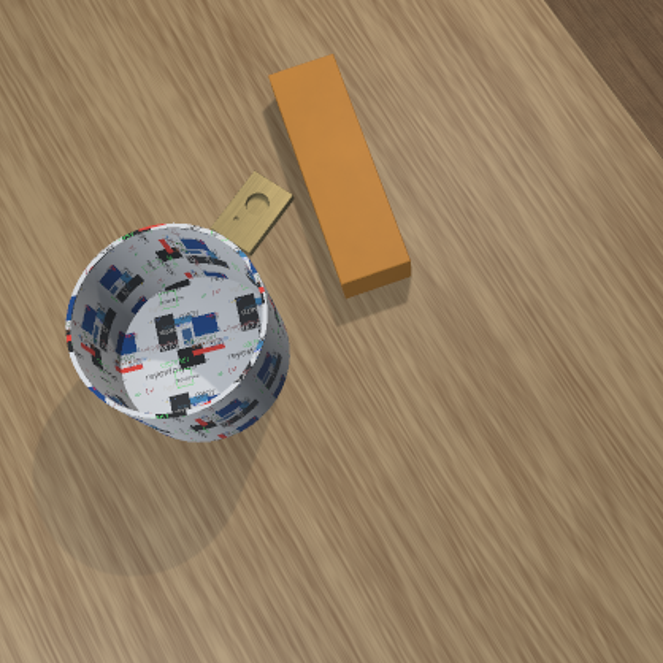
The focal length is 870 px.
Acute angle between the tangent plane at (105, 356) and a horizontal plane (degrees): 90 deg
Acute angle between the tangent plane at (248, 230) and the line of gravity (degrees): 90 deg
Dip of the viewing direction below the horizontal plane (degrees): 72 deg
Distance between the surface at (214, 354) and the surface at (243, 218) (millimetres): 129 mm
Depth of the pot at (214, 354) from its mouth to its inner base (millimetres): 108 mm
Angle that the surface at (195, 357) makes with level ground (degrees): 0 deg
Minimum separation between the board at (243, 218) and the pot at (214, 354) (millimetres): 25 mm
